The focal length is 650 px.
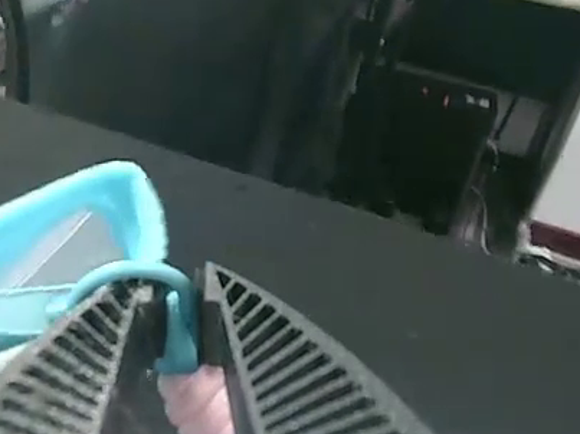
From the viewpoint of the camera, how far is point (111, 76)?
83.5cm

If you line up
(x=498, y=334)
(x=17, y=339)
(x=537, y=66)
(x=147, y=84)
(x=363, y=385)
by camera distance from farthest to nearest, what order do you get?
1. (x=537, y=66)
2. (x=147, y=84)
3. (x=498, y=334)
4. (x=17, y=339)
5. (x=363, y=385)

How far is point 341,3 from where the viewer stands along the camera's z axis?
84.4cm

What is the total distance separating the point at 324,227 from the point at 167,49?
45.3 centimetres

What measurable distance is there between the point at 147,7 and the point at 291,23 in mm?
179

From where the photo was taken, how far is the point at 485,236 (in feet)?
5.39

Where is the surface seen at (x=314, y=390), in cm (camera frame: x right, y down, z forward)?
(0.4, 2.6, 9.8)

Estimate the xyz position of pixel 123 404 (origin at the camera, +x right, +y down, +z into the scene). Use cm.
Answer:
(-2.6, 2.9, 10.2)

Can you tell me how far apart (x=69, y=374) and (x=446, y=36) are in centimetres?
158.2

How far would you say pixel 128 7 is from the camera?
0.78m

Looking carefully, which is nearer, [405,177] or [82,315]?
[82,315]

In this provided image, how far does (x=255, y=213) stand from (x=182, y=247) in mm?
65

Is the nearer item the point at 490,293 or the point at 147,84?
the point at 490,293

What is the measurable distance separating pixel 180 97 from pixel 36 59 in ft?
0.74

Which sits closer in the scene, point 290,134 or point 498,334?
point 498,334

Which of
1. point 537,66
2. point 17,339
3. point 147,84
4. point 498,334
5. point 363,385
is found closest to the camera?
point 363,385

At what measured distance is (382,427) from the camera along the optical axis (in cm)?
9.1

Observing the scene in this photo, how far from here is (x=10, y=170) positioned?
1.473 feet

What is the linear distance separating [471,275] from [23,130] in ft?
1.14

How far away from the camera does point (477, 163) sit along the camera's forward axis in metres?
1.66

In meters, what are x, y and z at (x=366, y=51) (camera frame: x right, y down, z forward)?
(0.140, -0.306, 1.187)

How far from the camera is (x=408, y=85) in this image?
156.9 centimetres

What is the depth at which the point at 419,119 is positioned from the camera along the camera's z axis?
5.307 ft
